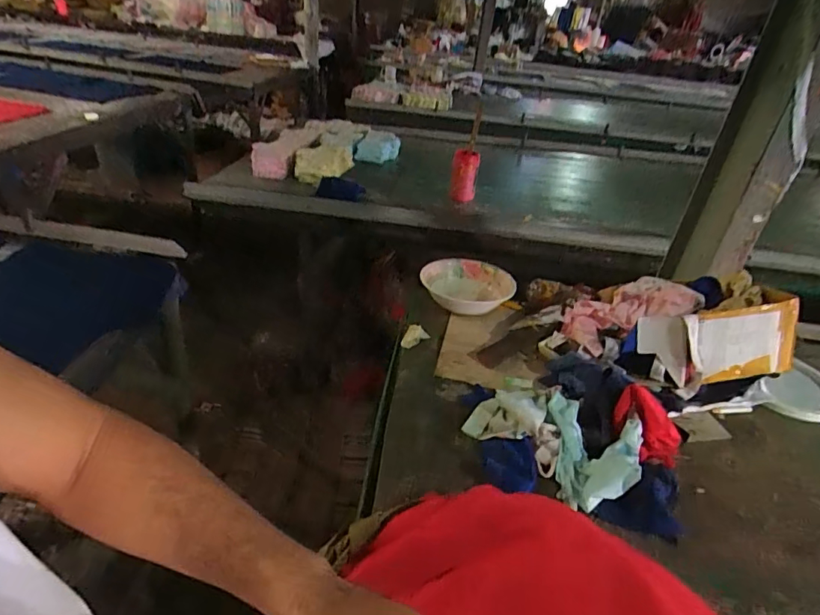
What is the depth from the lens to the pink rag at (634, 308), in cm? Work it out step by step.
Edges: (568, 340), (686, 285)
Physical size parallel to the image plane ≈ 25.1 cm
Size in the image = √((686 − 568)² + (340 − 285)²) = 130 px
Focal length ≈ 480 px
Distance = focal length × physical size / size in the image = 480 × 25.1 / 130 = 92.7 cm
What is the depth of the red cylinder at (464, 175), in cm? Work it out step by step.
Edges: (468, 148), (459, 203)
Physical size parallel to the image plane ≈ 20.7 cm
Size in the image = √((468 − 459)² + (203 − 148)²) = 56 px
Distance = focal length × physical size / size in the image = 480 × 20.7 / 56 = 177.4 cm
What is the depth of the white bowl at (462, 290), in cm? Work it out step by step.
Edges: (420, 283), (516, 283)
Physical size parallel to the image plane ≈ 20.7 cm
Size in the image = 516 − 420 = 96 px
Distance = focal length × physical size / size in the image = 480 × 20.7 / 96 = 103.5 cm
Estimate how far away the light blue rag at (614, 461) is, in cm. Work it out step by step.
Edges: (576, 401), (576, 510)
Physical size parallel to the image plane ≈ 15.9 cm
Size in the image = 510 − 401 = 109 px
Distance = focal length × physical size / size in the image = 480 × 15.9 / 109 = 70.0 cm
